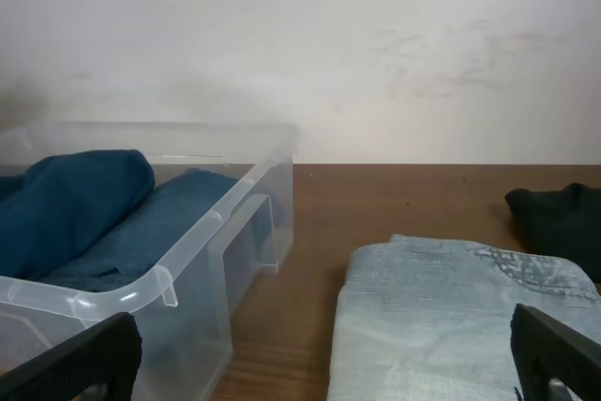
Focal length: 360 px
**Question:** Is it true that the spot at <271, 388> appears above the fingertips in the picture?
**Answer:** no

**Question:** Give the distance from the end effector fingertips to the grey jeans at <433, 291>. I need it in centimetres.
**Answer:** 20.4 centimetres

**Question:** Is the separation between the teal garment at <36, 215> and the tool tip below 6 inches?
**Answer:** no

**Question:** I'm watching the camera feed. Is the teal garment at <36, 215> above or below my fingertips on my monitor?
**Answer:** above

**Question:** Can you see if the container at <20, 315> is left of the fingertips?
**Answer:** yes

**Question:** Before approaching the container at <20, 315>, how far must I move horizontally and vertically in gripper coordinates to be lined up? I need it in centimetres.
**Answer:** left by 16.2 centimetres, then down by 7.0 centimetres

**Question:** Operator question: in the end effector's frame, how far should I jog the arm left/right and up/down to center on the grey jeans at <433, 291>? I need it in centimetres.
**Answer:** right by 9.2 centimetres, then down by 10.6 centimetres

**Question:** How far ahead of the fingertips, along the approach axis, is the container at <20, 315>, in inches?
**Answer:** 3.2 inches

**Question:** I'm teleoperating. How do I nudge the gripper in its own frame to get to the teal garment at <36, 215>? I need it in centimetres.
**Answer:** left by 26.4 centimetres, then down by 8.5 centimetres, then forward by 23.1 centimetres

